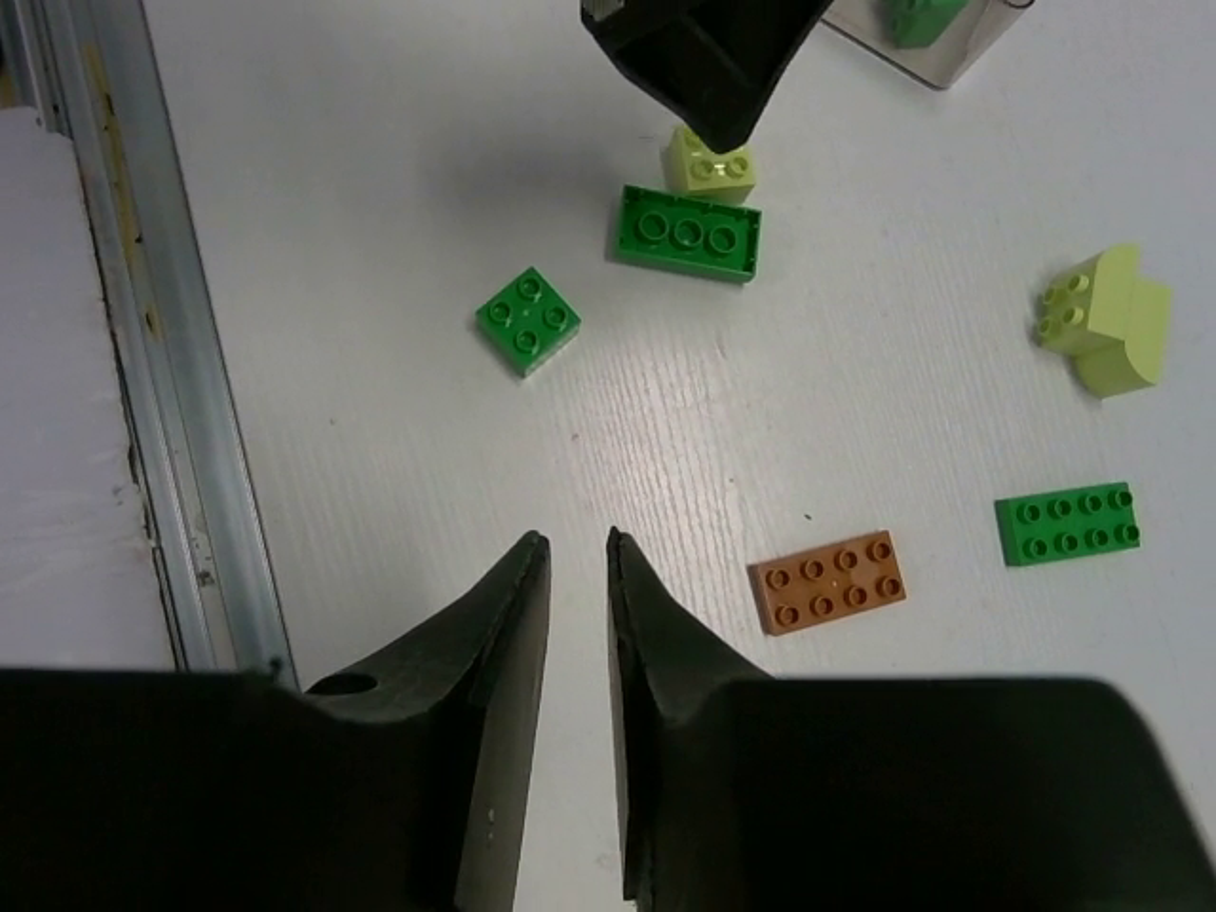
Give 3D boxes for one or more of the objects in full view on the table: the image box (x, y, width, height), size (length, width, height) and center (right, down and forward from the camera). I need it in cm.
- yellow toy brick: [1074, 279, 98, 118], [4.8, 2.3, 3.2], [24.0, -5.4, 34.9] cm
- yellow toy brick: [1037, 245, 103, 110], [4.9, 2.8, 3.2], [22.2, -7.2, 34.9] cm

